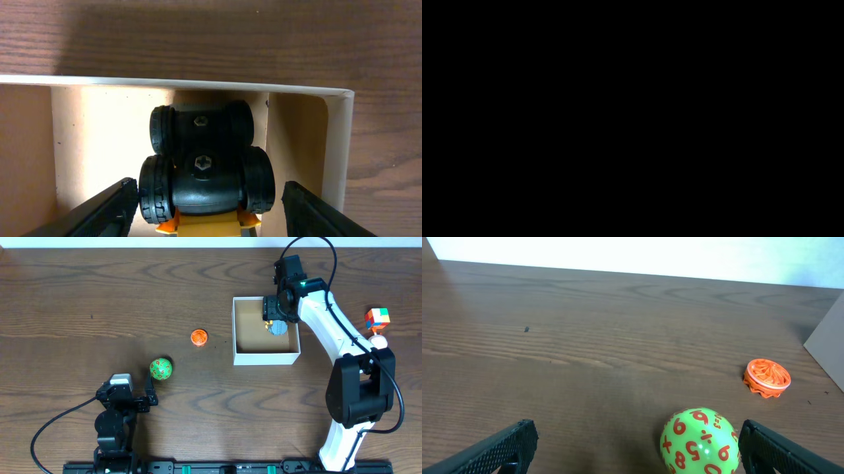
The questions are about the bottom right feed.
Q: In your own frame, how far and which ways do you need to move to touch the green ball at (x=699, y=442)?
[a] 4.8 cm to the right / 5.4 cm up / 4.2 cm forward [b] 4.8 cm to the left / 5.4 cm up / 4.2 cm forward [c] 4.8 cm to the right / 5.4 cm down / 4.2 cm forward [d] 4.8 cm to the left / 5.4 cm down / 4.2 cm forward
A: c
